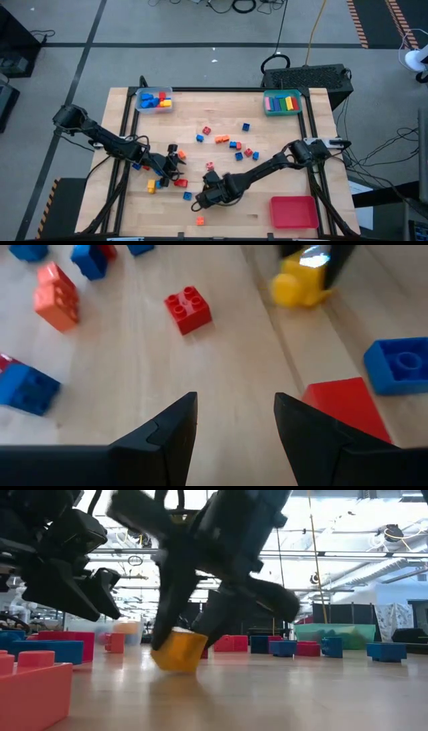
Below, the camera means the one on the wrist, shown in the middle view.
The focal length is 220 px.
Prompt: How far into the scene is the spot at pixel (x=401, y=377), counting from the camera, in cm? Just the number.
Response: 13.5

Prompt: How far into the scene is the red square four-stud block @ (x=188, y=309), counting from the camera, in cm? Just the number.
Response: 18.6

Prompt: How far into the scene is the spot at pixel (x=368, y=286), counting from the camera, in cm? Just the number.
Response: 19.4

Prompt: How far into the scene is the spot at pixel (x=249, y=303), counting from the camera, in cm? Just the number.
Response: 20.5

